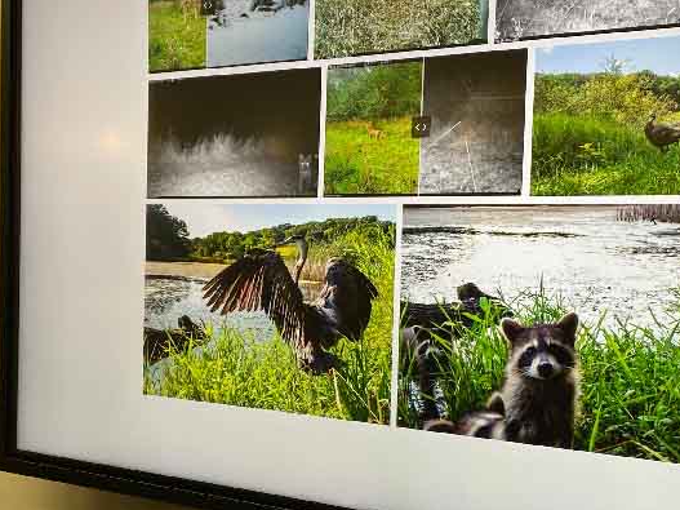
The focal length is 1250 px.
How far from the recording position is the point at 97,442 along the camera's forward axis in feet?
6.78

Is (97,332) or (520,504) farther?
(97,332)

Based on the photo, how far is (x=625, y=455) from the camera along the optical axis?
62.1 inches

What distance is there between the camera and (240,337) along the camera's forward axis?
1932mm

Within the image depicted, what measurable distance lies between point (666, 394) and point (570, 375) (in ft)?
0.42

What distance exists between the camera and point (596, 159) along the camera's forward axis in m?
1.62

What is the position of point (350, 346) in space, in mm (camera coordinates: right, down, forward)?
(14, 133, 1813)

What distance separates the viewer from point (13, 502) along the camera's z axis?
8.06ft

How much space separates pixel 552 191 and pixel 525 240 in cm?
7

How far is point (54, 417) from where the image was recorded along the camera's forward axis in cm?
212

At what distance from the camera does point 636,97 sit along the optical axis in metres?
1.59

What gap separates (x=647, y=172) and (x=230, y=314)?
0.68 meters

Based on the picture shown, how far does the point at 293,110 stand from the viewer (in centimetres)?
188

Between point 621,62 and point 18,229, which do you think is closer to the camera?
point 621,62

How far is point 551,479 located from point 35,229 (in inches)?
39.6

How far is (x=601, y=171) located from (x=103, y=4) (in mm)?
890

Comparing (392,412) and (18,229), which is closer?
(392,412)

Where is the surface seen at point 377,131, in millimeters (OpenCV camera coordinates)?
(52, -175, 1796)

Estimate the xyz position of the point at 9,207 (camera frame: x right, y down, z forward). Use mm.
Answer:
(-575, -84, 2147)

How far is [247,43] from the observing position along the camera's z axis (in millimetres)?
1921

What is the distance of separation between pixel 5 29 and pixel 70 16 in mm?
131
